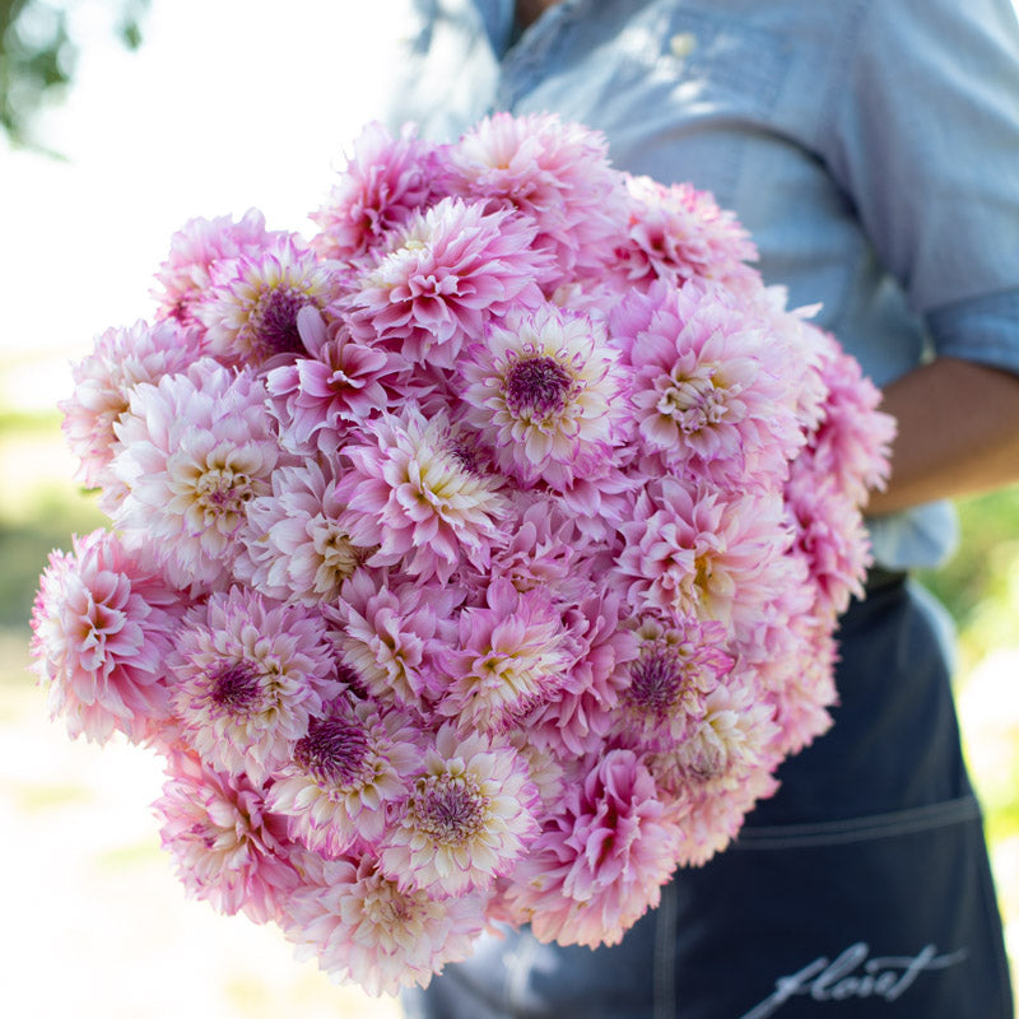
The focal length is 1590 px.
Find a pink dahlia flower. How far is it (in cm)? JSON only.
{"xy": [192, 470], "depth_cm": 75.2}
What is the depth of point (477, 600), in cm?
76.3
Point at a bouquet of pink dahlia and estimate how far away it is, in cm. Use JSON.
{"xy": [460, 548], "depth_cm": 75.1}
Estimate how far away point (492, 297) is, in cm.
77.3
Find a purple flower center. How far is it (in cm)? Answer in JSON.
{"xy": [333, 752], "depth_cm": 73.3}
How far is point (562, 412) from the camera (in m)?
0.748
